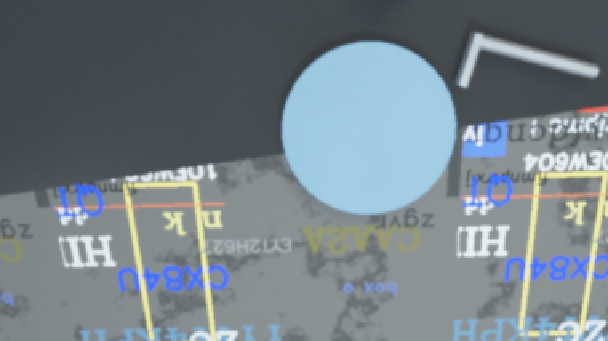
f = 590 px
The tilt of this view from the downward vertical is 17°.
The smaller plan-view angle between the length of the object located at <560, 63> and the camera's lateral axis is 13°.
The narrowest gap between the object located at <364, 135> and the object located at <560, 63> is 0.5 centimeters.
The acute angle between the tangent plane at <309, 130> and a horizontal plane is 0°.
